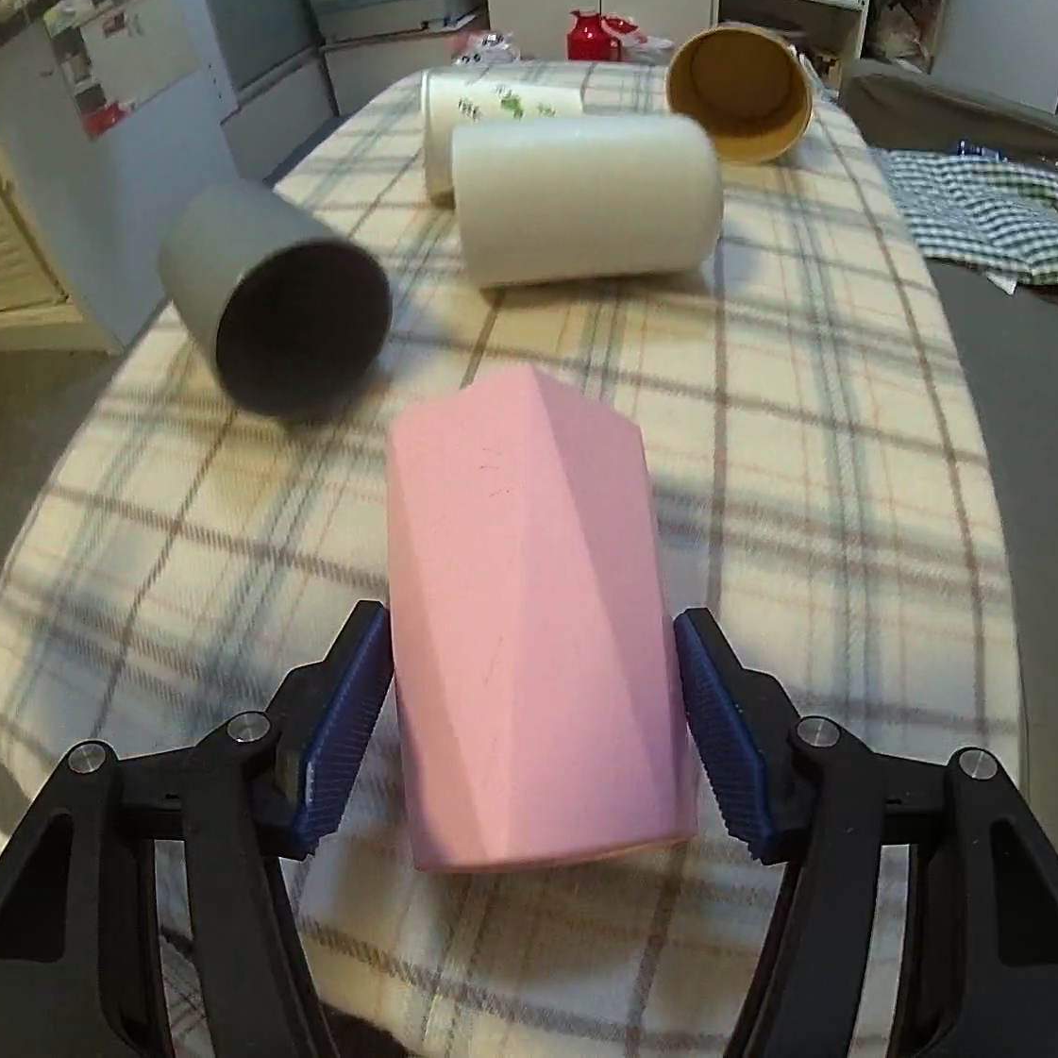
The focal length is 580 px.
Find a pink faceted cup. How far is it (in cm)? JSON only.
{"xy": [526, 634], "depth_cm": 9.2}
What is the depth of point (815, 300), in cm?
23.1
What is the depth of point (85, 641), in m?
0.159
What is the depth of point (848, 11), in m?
1.226
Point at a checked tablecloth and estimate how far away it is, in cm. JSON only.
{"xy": [818, 417], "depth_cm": 19.4}
